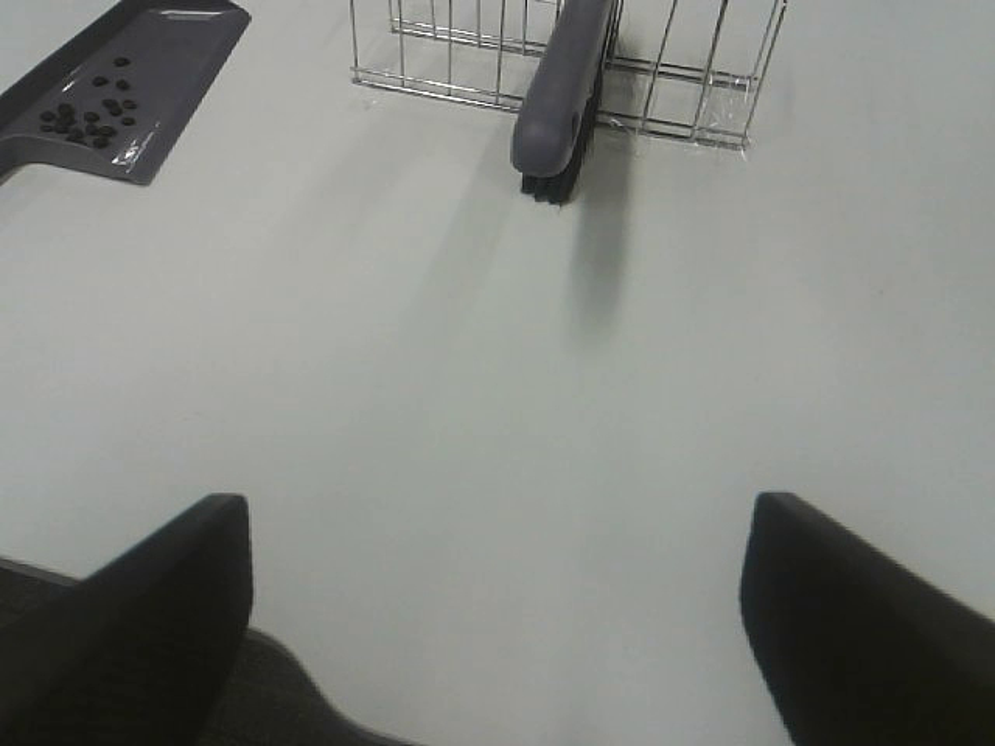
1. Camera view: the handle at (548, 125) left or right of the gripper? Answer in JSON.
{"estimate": "right"}
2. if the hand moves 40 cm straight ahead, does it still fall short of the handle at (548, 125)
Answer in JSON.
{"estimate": false}
